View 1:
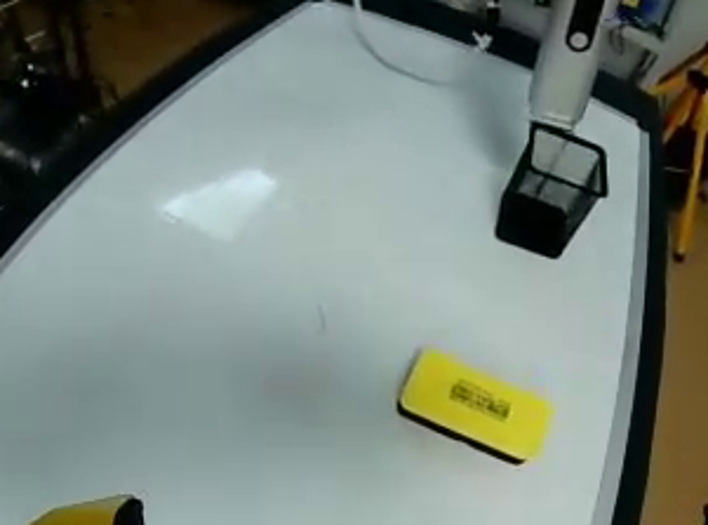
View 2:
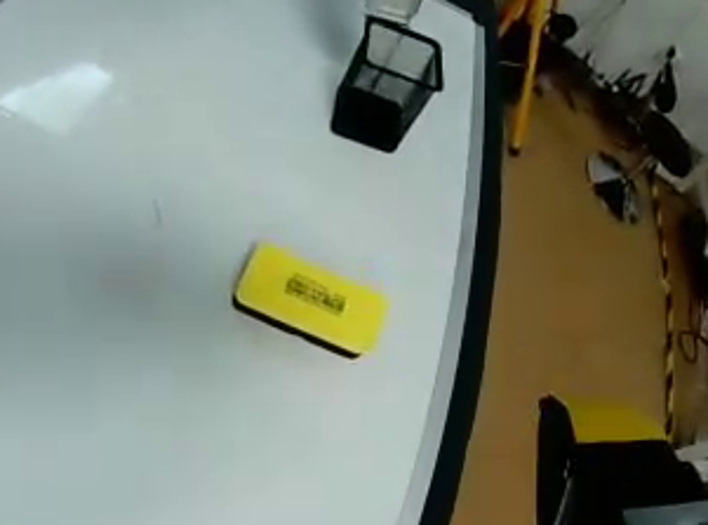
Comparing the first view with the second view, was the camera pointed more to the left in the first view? yes
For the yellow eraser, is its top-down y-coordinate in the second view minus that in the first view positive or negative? negative
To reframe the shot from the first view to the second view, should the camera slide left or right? right
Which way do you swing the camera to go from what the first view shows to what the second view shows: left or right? right
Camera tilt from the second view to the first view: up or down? up
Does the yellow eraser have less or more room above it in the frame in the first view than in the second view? more
